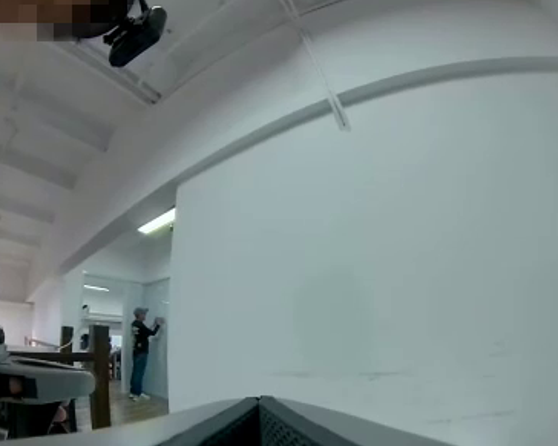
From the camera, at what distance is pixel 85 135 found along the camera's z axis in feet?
8.253

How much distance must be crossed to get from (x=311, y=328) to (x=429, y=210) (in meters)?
0.559

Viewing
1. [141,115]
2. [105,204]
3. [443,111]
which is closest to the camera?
[443,111]

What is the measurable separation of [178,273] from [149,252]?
407.6 centimetres

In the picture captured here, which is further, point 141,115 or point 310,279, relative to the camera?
point 141,115

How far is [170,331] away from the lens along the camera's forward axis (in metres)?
1.033

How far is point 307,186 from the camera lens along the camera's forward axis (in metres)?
0.975

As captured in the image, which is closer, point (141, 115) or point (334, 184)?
point (334, 184)

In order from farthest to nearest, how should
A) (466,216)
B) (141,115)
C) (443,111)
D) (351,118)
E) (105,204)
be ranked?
(141,115), (105,204), (351,118), (443,111), (466,216)

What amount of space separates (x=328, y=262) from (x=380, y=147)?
1.621ft

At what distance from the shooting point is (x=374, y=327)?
0.645 m

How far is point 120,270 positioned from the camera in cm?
401.1

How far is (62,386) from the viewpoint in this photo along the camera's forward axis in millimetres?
124

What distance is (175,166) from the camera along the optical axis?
144.3 cm

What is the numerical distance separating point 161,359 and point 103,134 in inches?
157.88

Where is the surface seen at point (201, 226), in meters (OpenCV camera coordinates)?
(-0.406, 0.006, 1.196)

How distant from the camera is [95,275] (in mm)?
3574

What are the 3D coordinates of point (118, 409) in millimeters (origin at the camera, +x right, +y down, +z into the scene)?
(-2575, 2841, 2376)

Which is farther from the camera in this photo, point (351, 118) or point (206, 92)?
point (206, 92)

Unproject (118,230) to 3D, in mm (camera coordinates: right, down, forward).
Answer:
(-1490, 6, 1910)

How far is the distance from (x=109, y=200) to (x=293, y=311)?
2.196 m

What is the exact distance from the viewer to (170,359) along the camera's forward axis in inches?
37.97

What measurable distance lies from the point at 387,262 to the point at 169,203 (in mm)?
1495
